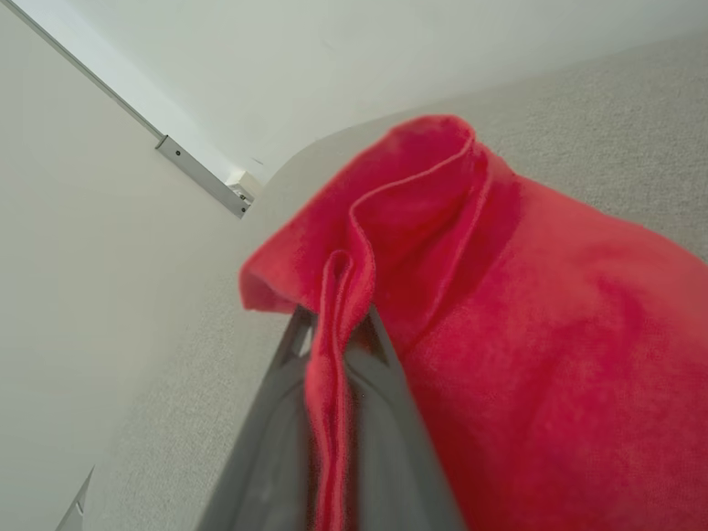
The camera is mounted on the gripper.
(1) Which is the far one, the point at x=586, y=53 or the point at x=697, y=136?
Solution: the point at x=586, y=53
(2) Estimate, in the real 3D scene, the distance from the point at x=586, y=53 to the point at x=697, y=136. Round it.
Solution: 33 cm
(3) The point at x=579, y=29 and the point at x=670, y=171: which of them is farther from the lens?
Solution: the point at x=579, y=29
(4) farther from camera: the point at x=577, y=152 or the point at x=537, y=44?
Solution: the point at x=537, y=44
